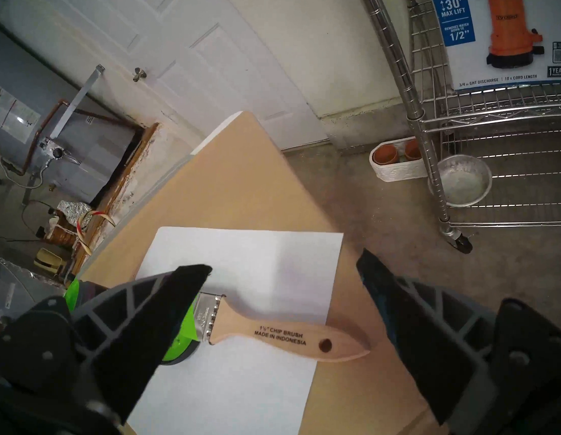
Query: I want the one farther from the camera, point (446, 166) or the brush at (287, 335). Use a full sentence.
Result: Comparing the brush at (287, 335) and point (446, 166), the more distant object is point (446, 166).
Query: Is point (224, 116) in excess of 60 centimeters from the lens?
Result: Yes.
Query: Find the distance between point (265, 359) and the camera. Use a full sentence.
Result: The camera is separated from point (265, 359) by 16.0 centimeters.
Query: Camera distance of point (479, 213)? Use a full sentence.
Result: In this image, the depth of point (479, 213) is roughly 73.8 centimeters.
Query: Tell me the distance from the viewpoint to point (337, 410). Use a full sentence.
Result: From the lens, point (337, 410) is about 12.2 centimeters away.
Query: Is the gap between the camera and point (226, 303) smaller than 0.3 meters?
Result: Yes.
